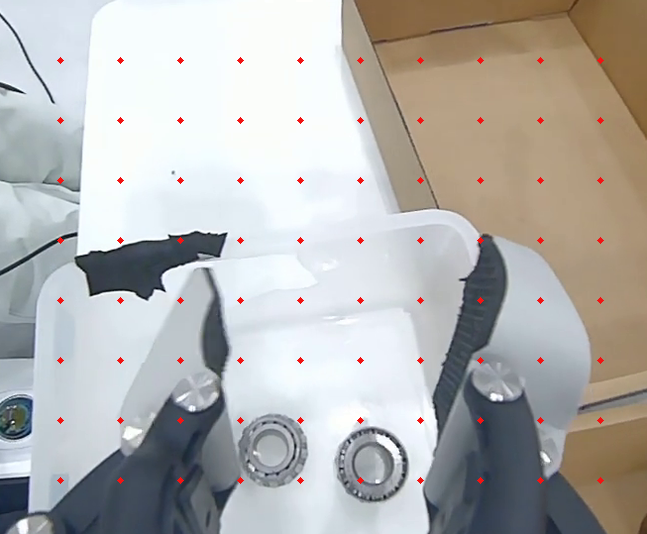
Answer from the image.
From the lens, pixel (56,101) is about 115 cm away.
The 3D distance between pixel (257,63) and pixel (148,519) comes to 38 cm.
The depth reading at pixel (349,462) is 25 cm.
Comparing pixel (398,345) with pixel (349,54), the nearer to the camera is pixel (398,345).
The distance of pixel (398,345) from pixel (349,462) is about 8 cm.
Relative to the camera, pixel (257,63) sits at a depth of 38 cm.
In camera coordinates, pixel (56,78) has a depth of 118 cm.
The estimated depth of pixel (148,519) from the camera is 7 cm.
